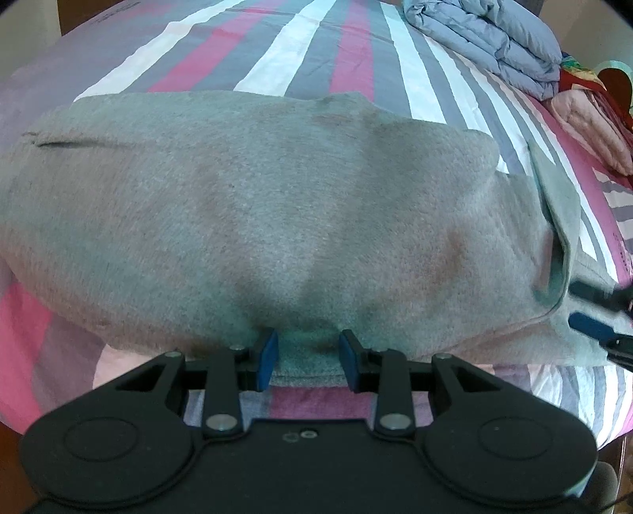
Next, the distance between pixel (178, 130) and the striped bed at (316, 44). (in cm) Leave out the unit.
32.4

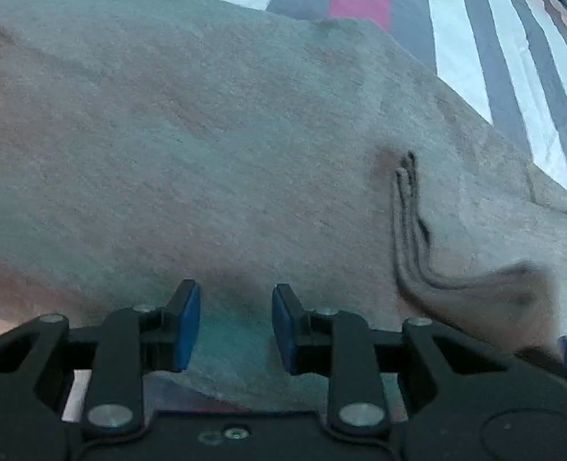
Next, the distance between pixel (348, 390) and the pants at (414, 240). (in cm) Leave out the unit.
13.3

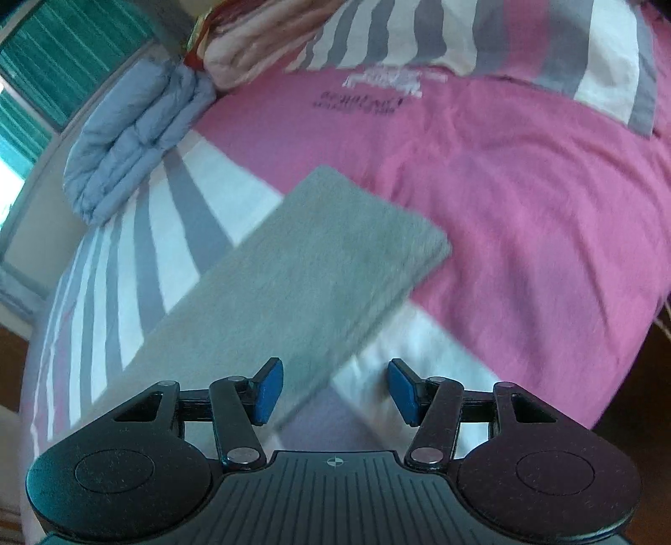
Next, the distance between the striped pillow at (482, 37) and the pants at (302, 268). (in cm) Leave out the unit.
32.5

